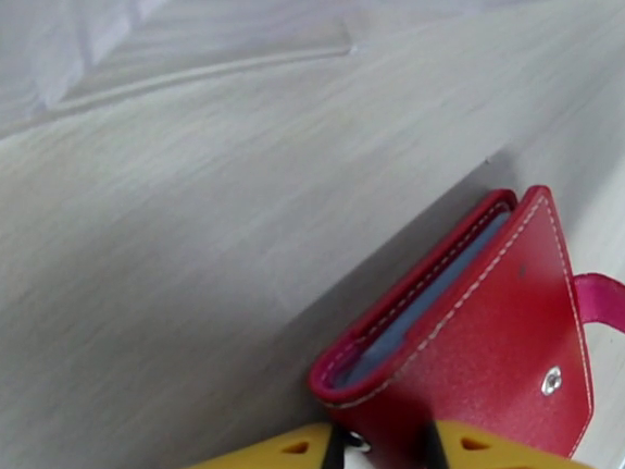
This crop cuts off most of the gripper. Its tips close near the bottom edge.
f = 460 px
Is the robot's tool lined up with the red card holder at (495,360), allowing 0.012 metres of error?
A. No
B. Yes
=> A
